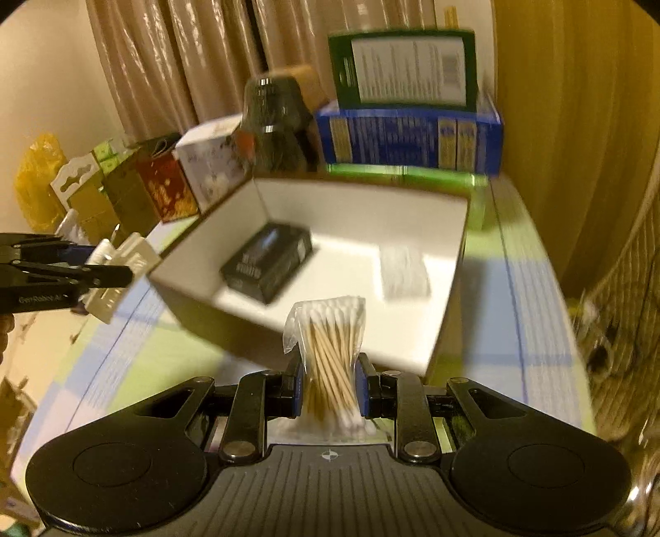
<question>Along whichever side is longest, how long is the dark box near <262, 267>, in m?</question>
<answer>0.13 meters</answer>
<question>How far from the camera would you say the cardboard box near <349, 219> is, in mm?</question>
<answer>453 millimeters</answer>
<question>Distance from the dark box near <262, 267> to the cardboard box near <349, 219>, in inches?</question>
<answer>6 inches</answer>
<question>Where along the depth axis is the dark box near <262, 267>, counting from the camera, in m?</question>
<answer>0.41 meters</answer>
